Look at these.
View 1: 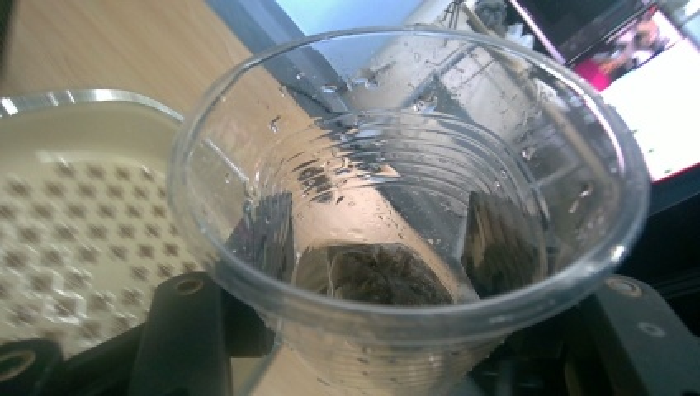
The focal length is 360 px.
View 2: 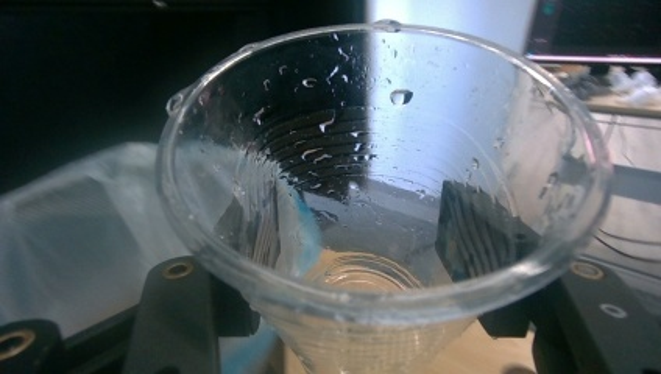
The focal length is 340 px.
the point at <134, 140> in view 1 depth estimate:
178 mm
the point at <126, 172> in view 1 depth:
178 mm
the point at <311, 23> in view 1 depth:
1719 mm
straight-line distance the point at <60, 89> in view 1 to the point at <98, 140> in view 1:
164 mm
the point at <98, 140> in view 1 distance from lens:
169 mm
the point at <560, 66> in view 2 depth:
1349 mm
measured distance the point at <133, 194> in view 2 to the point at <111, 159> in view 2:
38 mm
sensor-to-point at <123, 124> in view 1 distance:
172 mm
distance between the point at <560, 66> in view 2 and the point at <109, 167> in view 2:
1606 mm
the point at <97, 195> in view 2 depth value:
310 mm
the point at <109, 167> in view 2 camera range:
317 mm
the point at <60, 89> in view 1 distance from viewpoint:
279 mm
